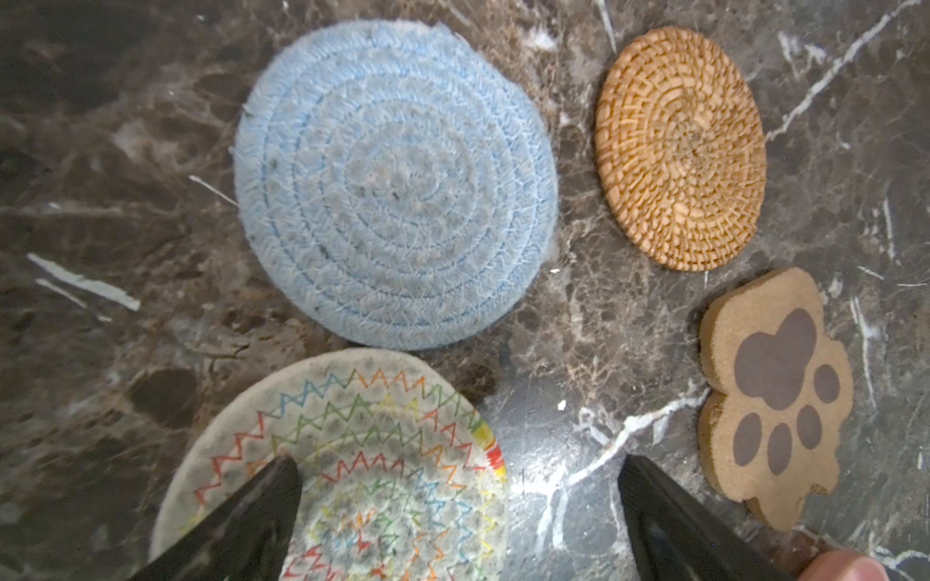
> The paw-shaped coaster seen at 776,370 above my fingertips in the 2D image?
Yes.
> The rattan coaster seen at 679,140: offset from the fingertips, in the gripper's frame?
Right by 10.2 cm / up by 7.8 cm / forward by 10.2 cm.
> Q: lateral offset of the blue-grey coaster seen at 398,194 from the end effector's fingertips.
Left by 2.1 cm.
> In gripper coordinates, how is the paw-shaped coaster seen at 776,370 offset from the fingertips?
Right by 16.3 cm / down by 2.2 cm / forward by 7.0 cm.
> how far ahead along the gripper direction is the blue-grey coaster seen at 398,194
4.8 cm.
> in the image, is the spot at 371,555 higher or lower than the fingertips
Lower.
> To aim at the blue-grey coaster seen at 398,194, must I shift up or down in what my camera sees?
Up.
